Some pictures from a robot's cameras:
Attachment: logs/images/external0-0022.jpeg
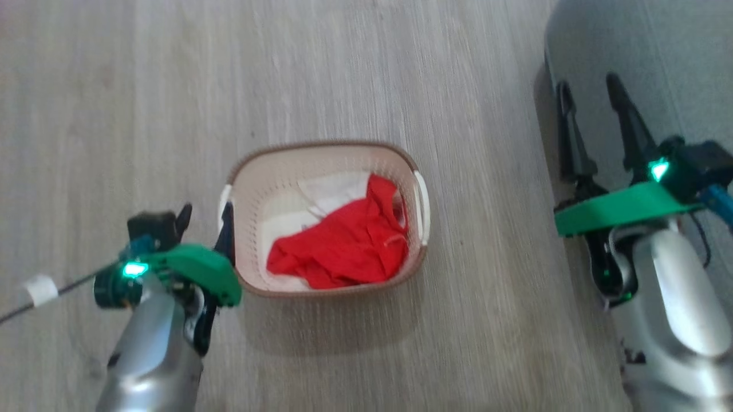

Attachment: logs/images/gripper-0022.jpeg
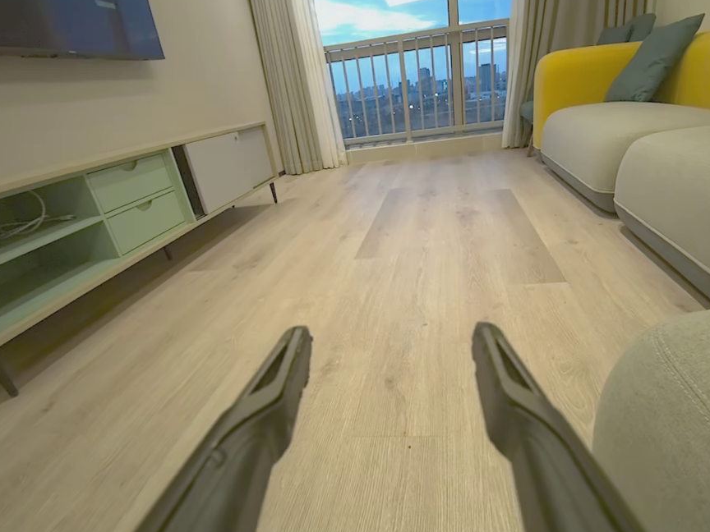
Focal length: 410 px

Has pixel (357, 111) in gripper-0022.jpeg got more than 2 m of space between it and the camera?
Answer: yes
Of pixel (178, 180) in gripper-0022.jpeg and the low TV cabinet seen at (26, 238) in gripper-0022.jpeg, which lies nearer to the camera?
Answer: the low TV cabinet seen at (26, 238) in gripper-0022.jpeg
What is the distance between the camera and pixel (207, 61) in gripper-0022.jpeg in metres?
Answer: 2.62 m
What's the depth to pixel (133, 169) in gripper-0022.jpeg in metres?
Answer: 1.58 m
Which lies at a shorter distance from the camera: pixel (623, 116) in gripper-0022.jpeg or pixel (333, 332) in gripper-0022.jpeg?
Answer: pixel (333, 332) in gripper-0022.jpeg
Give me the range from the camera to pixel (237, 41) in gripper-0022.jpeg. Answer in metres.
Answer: 3.00 m
